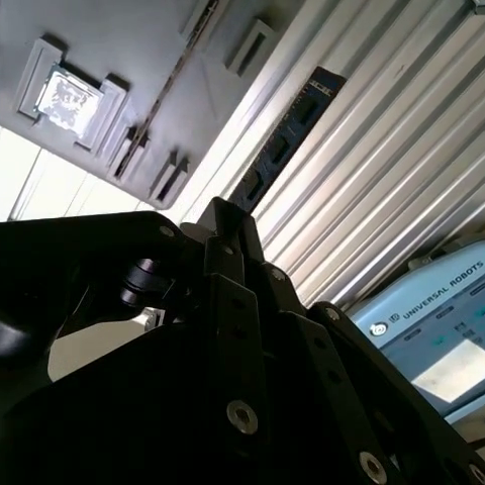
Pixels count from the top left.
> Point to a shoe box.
Not visible.
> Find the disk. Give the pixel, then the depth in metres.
Not in frame.
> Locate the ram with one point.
<289, 136>
